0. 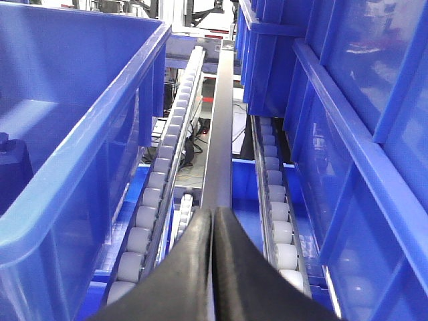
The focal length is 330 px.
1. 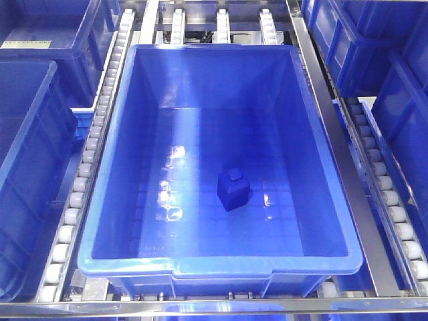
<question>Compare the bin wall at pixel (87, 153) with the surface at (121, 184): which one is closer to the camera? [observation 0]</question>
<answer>The bin wall at pixel (87, 153)</answer>
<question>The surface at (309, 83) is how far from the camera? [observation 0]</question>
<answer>443 mm</answer>
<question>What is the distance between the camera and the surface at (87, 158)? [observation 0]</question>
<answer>226 mm</answer>
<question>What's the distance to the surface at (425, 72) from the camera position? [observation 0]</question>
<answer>218 mm</answer>
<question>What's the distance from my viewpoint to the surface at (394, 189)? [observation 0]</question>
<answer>216 mm</answer>
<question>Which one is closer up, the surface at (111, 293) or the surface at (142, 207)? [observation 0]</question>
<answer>The surface at (111, 293)</answer>
